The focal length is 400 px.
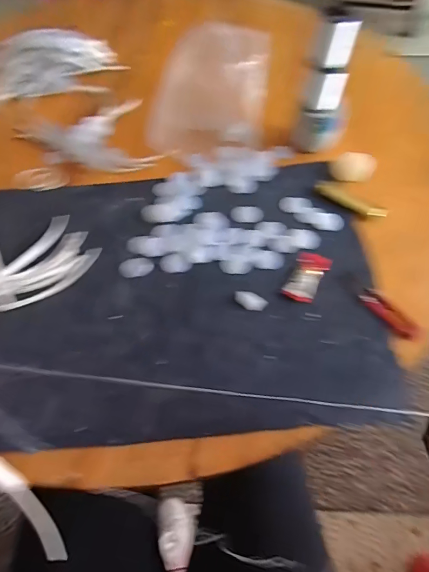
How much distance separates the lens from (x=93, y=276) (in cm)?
47.1

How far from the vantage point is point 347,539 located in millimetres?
940

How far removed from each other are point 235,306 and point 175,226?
0.440 feet

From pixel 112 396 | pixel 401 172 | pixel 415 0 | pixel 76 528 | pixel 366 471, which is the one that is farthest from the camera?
pixel 415 0

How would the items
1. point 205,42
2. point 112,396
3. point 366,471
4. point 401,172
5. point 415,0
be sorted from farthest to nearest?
point 415,0 → point 366,471 → point 205,42 → point 401,172 → point 112,396

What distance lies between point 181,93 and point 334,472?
3.026 ft

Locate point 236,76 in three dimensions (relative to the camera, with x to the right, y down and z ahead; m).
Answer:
(0.034, -0.317, 0.600)

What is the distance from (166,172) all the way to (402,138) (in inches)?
13.32

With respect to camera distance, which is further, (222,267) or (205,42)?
(205,42)

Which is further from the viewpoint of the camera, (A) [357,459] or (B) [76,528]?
(A) [357,459]

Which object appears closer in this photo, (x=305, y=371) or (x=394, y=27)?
(x=305, y=371)

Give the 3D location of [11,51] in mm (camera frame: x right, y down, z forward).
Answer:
(-318, -368, 623)

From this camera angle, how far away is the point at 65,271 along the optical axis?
469 mm

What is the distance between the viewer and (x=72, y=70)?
68.2 cm

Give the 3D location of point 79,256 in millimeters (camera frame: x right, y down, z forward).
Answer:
(-164, -36, 482)

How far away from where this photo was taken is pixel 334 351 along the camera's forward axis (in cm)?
41.2

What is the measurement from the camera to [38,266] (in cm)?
46.4

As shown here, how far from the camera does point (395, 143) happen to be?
56.1 centimetres

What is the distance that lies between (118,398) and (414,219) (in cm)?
40.4

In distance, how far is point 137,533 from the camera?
18.66 inches

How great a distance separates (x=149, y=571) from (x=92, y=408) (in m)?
0.23

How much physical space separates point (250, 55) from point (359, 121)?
192mm

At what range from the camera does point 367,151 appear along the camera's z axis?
1.837 ft
